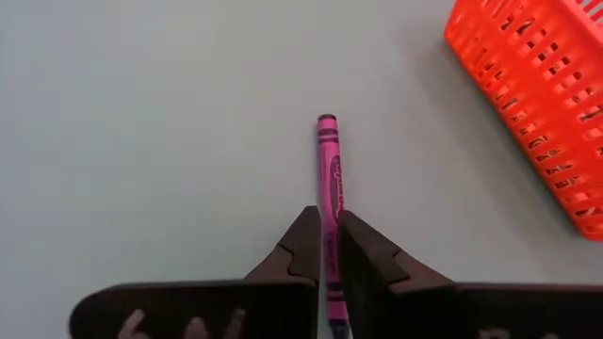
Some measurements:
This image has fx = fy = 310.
The planar move that aligns the end effector with the purple crayon seen at [328, 169] is 0.2 cm to the left and 1.3 cm up.
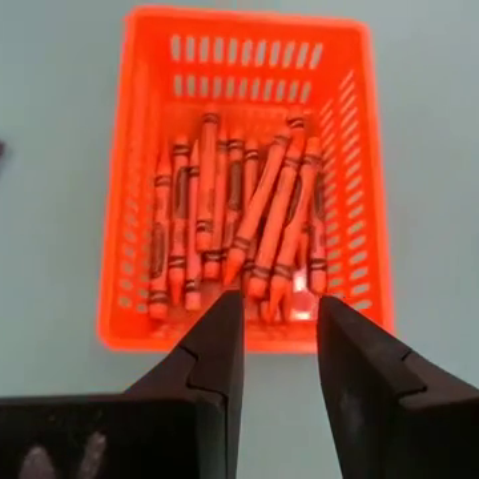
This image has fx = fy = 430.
The planar move that aligns the end effector with the orange tray seen at [127, 200] is 6.1 cm to the left and 0.8 cm up.
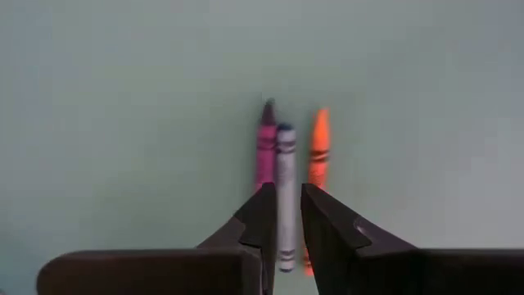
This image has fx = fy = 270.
The planar move that aligns the end effector with the thin pink wax stick seen at [266, 147] is 0.9 cm to the left and 0.4 cm up.
